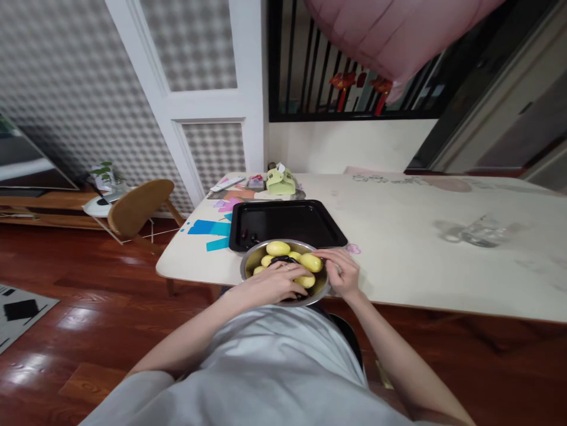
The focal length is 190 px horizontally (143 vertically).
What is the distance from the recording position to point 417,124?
132.3 centimetres

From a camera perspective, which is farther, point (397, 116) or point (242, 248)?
point (397, 116)

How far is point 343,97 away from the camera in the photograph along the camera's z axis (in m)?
1.154

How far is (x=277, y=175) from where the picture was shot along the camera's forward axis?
78.1 centimetres

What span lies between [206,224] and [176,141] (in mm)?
889

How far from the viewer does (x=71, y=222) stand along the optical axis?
4.649ft

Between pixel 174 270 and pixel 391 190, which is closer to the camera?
pixel 174 270

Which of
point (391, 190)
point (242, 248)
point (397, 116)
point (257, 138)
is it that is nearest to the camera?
point (242, 248)

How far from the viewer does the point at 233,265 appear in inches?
18.73

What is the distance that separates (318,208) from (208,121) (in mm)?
915

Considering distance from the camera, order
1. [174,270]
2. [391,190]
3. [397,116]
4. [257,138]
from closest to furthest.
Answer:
1. [174,270]
2. [391,190]
3. [257,138]
4. [397,116]

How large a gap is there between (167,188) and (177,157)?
486 millimetres

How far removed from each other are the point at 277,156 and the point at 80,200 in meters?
1.763

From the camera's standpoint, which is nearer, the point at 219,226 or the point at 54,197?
the point at 219,226

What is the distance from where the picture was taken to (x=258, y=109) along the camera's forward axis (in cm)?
92.9

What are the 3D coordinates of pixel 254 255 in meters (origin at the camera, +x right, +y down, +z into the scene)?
(-0.075, 0.141, 0.464)

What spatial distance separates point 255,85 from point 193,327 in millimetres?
1179

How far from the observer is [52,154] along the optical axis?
1.173 meters

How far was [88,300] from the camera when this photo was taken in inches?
38.77

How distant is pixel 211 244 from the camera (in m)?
0.534

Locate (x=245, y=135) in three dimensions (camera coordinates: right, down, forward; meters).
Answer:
(-0.222, -0.591, 1.046)

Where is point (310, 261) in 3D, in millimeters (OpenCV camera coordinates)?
(57, 142, 428)

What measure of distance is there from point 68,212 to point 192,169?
134.5 cm
